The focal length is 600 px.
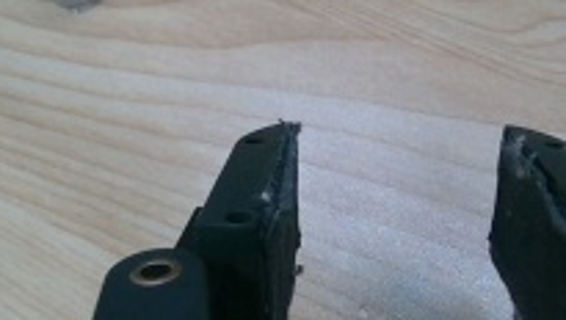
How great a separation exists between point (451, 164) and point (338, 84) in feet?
0.13

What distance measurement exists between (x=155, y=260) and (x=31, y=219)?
0.09 meters

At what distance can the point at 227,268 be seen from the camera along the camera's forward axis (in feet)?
0.25

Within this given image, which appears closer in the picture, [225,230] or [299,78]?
[225,230]

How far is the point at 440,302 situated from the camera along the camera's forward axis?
125 millimetres

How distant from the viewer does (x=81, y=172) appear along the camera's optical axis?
0.524ft

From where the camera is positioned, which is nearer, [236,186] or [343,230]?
[236,186]

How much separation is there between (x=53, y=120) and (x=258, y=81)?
0.06 m

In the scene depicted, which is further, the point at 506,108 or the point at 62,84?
the point at 62,84

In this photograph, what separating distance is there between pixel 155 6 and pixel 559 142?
13.6 centimetres

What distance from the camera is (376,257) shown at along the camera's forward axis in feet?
0.43

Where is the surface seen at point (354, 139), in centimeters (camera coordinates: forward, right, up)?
(15.0, 1.8, 0.5)

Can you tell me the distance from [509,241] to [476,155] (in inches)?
1.99

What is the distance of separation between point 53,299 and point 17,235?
21mm

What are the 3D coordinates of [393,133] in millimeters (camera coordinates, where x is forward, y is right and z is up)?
(149, 28, 7)

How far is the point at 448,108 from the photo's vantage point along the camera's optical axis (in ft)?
0.49

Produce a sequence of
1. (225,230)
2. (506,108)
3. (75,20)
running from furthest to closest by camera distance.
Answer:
(75,20)
(506,108)
(225,230)

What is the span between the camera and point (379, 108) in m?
0.15

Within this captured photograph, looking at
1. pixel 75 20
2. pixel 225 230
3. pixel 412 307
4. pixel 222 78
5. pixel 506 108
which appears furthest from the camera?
pixel 75 20

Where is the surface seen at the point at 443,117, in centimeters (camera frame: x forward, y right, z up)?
(14.9, 4.1, 1.1)

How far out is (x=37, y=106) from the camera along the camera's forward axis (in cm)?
17.4

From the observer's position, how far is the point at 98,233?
0.489 feet

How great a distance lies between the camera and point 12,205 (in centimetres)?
15.8
